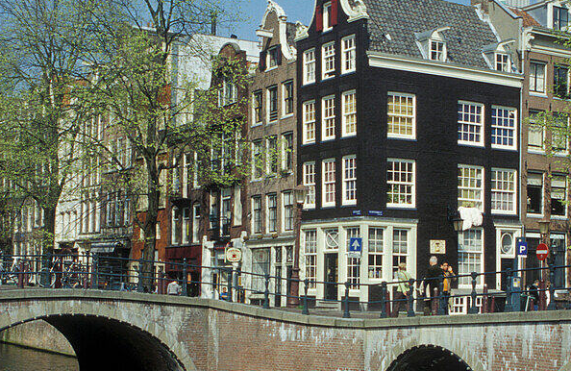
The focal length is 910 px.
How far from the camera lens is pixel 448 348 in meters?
23.1

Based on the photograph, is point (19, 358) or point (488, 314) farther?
point (19, 358)

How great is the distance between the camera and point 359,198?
36.8 m

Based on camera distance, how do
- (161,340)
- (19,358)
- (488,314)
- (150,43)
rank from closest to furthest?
(488,314), (161,340), (150,43), (19,358)

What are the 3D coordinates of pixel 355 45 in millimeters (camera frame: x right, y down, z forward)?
(2877, -5732, 37779)

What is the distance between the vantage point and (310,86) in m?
40.4

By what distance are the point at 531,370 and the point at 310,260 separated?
19.3m

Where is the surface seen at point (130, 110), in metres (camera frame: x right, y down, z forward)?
(-6.23, -3.02, 37.55)

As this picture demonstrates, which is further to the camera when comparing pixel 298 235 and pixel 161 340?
pixel 298 235

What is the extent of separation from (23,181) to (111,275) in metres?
13.5

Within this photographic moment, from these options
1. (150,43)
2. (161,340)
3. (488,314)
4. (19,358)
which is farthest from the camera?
(19,358)

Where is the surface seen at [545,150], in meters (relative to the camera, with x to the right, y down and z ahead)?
(11.38, -1.55, 39.51)

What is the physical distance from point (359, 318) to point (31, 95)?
19.3m

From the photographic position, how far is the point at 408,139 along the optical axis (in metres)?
37.3

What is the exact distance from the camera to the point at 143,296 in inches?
1158

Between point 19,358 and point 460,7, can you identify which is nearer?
point 460,7

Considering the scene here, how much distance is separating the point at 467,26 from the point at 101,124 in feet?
92.9

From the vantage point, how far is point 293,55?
41972 millimetres

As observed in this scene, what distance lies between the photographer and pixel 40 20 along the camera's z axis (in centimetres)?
3974

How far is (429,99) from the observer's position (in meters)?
37.9

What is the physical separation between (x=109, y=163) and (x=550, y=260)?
19188 millimetres

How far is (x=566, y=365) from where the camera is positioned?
1959 cm

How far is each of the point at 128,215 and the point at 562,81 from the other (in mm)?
28390
